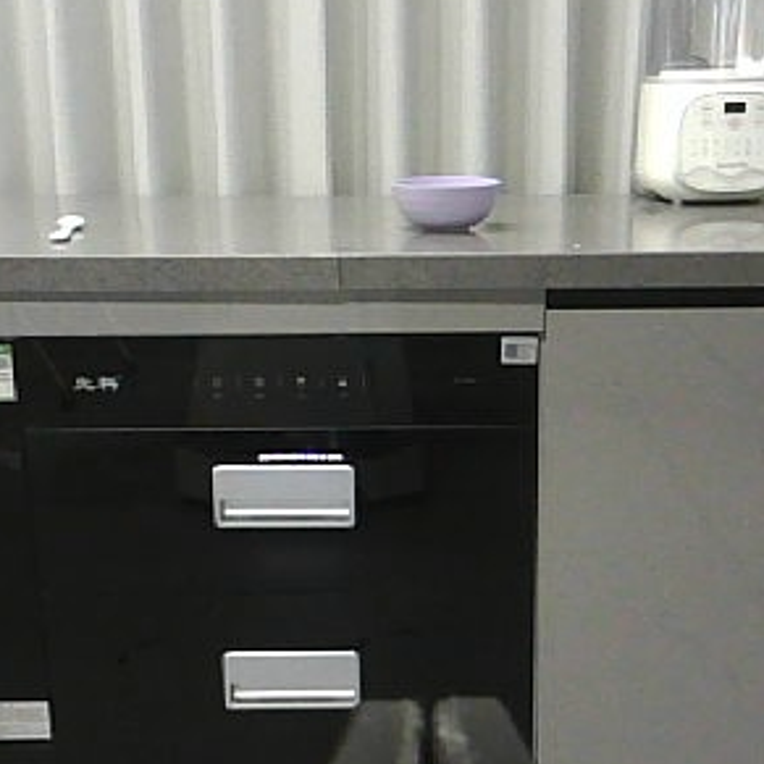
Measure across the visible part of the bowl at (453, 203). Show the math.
Physical span: about 10.8 cm
Endpoints: (400, 203), (492, 203)
Span in the image = 492 - 400 = 92 px
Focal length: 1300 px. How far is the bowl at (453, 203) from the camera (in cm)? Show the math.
Depth = focal length * physical span / span in the image = 1300 * 10.8 / 92 = 152.6 cm
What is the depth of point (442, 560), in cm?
151.7
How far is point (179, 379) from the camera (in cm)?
144.7
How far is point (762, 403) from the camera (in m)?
1.45
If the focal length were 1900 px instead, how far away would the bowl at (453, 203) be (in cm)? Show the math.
Depth = focal length * physical span / span in the image = 1900 * 10.8 / 92 = 223.0 cm
